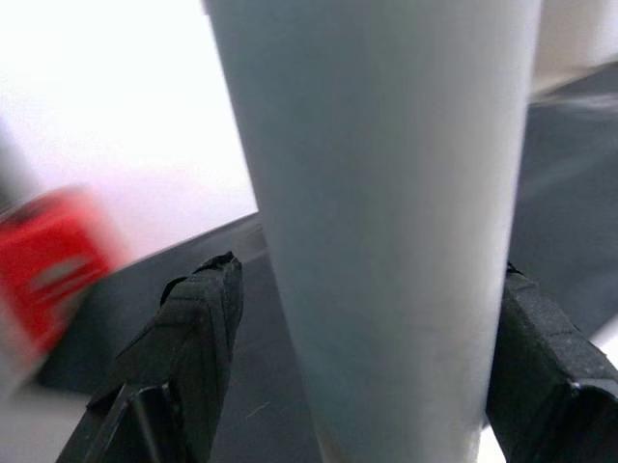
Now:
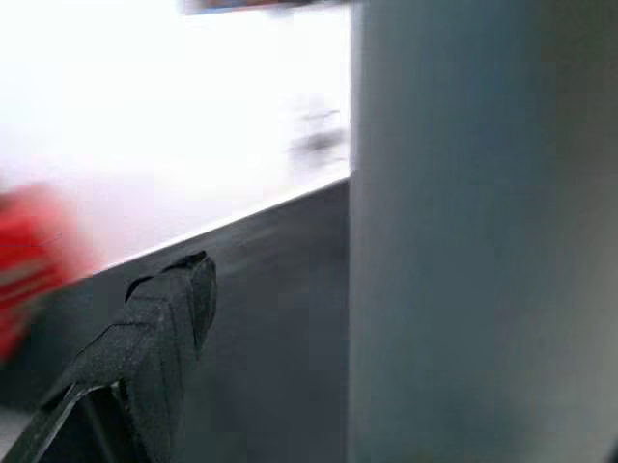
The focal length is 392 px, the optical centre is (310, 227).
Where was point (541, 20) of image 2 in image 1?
out of view
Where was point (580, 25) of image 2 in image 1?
out of view
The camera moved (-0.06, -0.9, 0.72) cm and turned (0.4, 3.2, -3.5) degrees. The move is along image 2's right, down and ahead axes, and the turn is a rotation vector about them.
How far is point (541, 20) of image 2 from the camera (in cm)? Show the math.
Match in image 1: out of view, so can't triangulate
Depth ≈ 3.5 cm
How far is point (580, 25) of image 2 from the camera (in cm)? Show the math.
Match in image 1: out of view, so can't triangulate
Depth ≈ 3.5 cm
